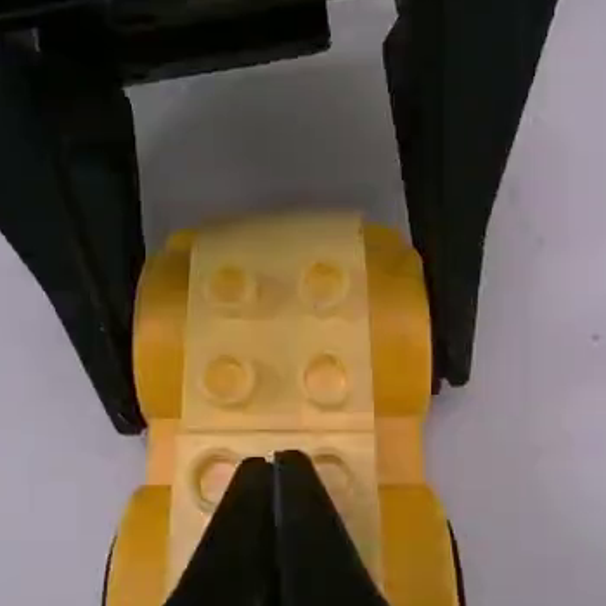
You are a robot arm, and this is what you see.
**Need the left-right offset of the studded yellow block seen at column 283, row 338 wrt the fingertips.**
Right by 1 mm.

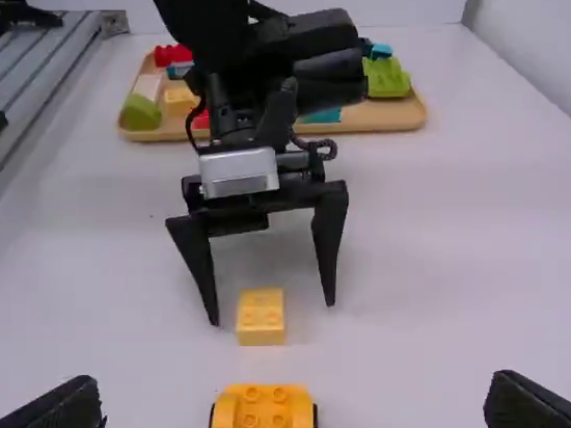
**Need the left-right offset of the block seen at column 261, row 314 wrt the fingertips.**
Left by 24 mm.

